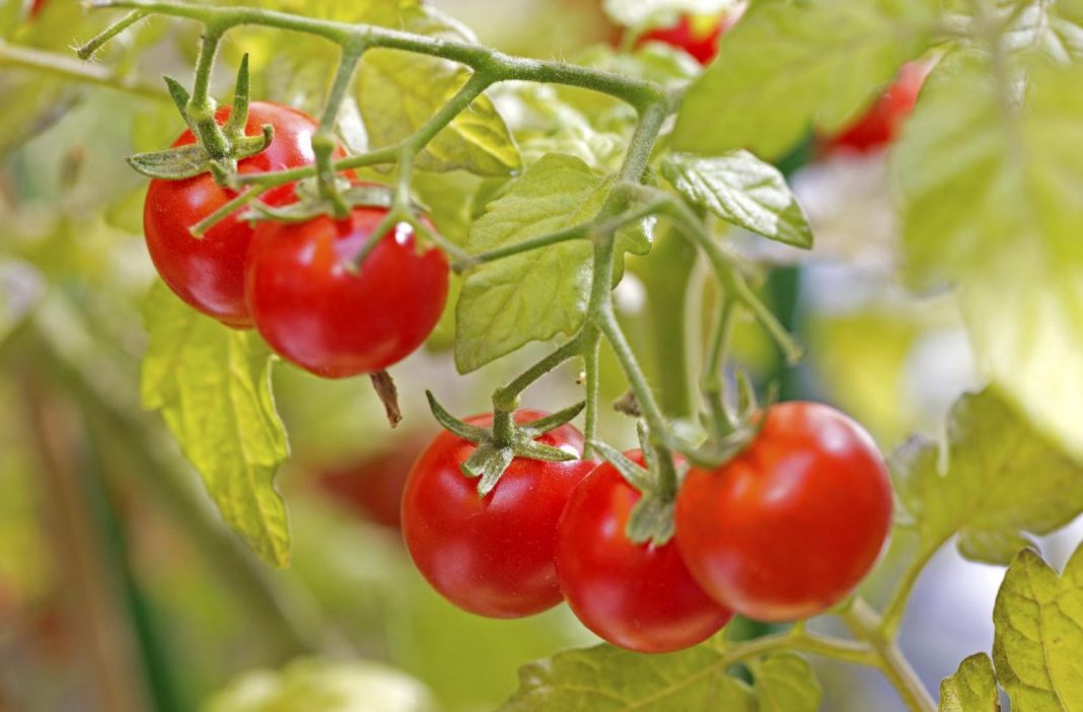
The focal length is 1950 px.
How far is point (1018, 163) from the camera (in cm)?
20.9
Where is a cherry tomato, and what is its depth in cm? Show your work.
Location: (229, 236)
Edge pixels: (177, 295), (282, 107)
Size in the image = √((282 - 177)² + (295 - 107)²) = 215 px
Actual size ≈ 2.9 cm
Distance from the camera = focal length · actual size / size in the image = 1950 · 2.9 / 215 = 26.3 cm
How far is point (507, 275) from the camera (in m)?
0.257
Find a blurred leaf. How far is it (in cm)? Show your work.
Location: (220, 414)
Edge pixels: (159, 282), (285, 564)
Size in the image = √((285 - 159)² + (564 - 282)²) = 309 px
Actual size ≈ 4.8 cm
Distance from the camera = focal length · actual size / size in the image = 1950 · 4.8 / 309 = 30.3 cm
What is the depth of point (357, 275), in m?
0.232
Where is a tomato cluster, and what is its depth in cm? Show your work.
Location: (683, 580)
Edge pixels: (411, 550), (887, 519)
Size in the image = √((887 - 411)² + (550 - 519)²) = 477 px
Actual size ≈ 6.1 cm
Distance from the camera = focal length · actual size / size in the image = 1950 · 6.1 / 477 = 24.9 cm
